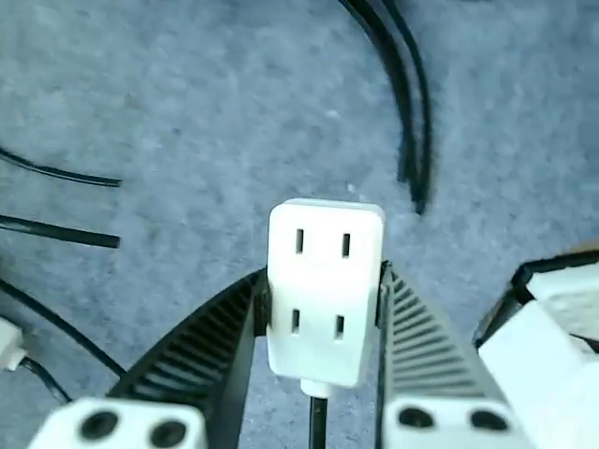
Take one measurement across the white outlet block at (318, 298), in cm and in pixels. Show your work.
Real span ≈ 3.0 cm
Edges: (272, 295), (376, 302)
Span in the image = √((376 − 272)² + (302 − 295)²) = 104 px
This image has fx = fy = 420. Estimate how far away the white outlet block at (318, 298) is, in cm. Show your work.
Distance = focal length × real span ÷ span in the image = 420 × 3.0 ÷ 104 = 12.1 cm
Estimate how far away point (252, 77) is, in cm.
18.7
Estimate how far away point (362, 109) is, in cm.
19.1
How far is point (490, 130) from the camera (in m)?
0.193
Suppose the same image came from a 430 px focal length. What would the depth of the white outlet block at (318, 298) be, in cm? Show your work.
Distance = focal length × real span ÷ span in the image = 430 × 3.0 ÷ 104 = 12.4 cm
